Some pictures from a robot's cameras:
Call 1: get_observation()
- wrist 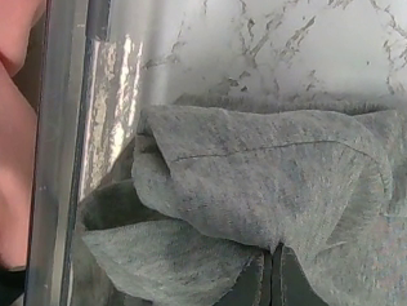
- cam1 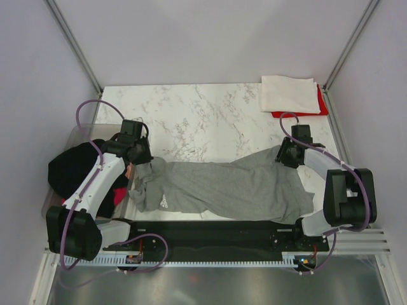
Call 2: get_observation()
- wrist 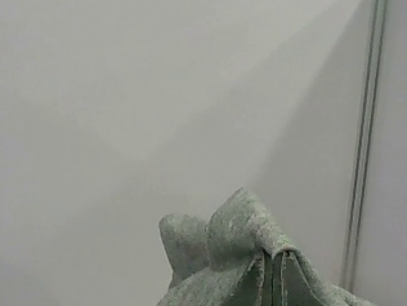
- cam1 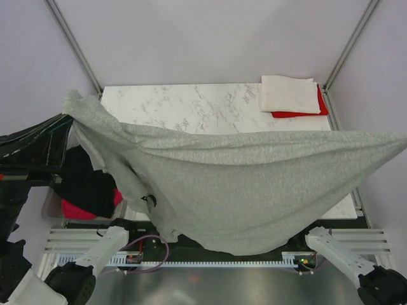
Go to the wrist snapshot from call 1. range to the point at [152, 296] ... 0.19 m
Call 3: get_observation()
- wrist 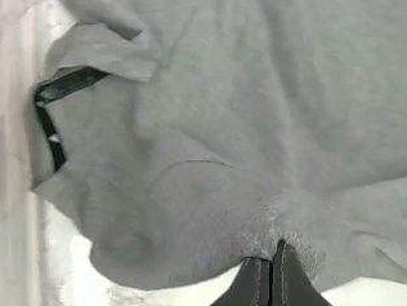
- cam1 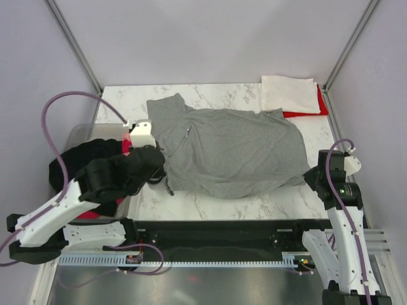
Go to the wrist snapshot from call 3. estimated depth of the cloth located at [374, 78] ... 0.47 m
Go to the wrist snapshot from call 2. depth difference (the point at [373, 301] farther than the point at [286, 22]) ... 0.18 m
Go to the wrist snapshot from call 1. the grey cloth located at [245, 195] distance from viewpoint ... 0.17 m
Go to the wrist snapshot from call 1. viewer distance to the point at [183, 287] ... 0.18 m
